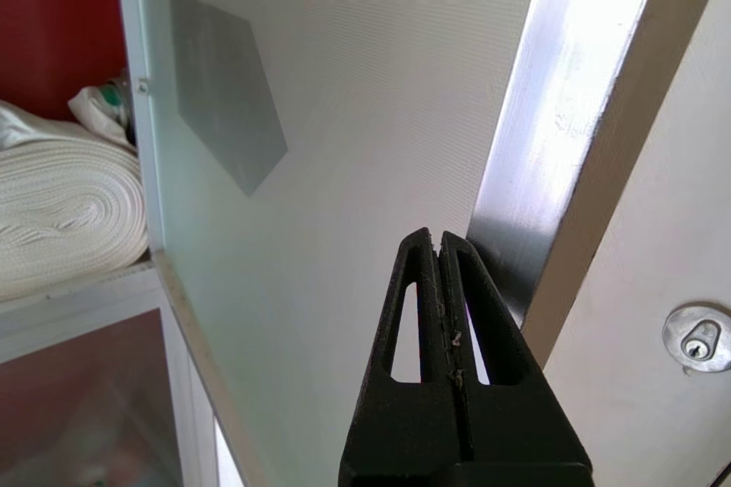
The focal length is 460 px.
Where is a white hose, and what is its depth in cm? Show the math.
Pixel: (41, 201)
Edge pixels: (18, 146), (49, 285)
Apparent span = sqrt((49 - 18)^2 + (285 - 146)^2) = 142 px
True span: about 18.4 cm
Depth = focal length * true span / apparent span = 460 * 18.4 / 142 = 59.6 cm
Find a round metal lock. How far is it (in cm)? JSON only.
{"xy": [704, 334], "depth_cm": 31.5}
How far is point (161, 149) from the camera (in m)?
0.586
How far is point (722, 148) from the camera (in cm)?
28.3
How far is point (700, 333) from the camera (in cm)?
31.6
